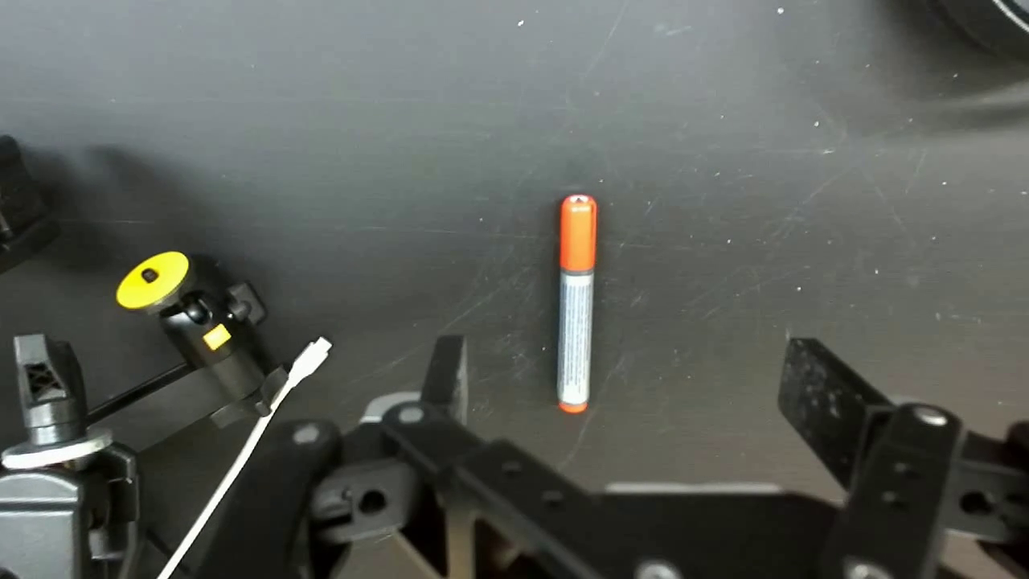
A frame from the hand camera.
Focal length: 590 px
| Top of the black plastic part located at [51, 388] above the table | 0.127 metres |
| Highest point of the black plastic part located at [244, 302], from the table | 0.016 metres |
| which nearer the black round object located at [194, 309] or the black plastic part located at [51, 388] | the black plastic part |
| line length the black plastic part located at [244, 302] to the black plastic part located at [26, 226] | 0.094 metres |
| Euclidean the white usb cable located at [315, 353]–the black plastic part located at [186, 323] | 0.069 metres |
